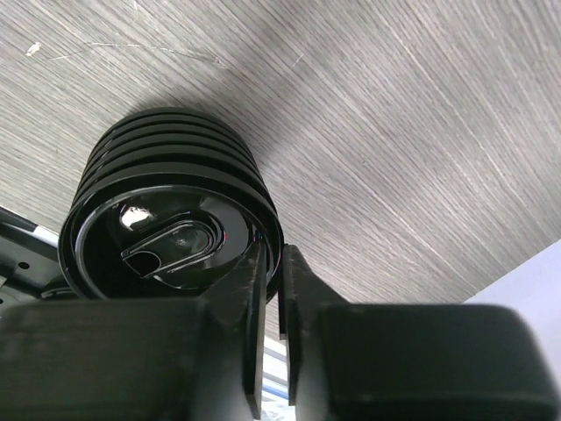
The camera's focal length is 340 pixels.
Query: Looking at this photo, what's the depth of the surface at (443, 117)?
Result: 20.6 centimeters.
Query: What's the straight distance from the top lid located at (167, 241) over to the surface at (443, 117)?
Result: 17.2 centimeters.
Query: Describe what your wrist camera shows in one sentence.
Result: A stack of black plastic cup lids sits at the black gripper fingers, over a grey streaked surface with white areas at the lower right.
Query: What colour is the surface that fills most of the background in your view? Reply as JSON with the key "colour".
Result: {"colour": "grey"}
Query: How much larger is the depth of the surface at (316, 255) than that of the top lid located at (167, 241)?
Result: 10.2 centimeters.
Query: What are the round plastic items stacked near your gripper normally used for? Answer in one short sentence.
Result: They are normally used to cover drink cups so the contents don't spill.
Query: From the camera's point of view, is the surface at (397, 23) or the surface at (526, 310) farther away?
Result: The surface at (526, 310).
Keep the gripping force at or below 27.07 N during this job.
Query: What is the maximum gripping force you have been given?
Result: 27.07 N
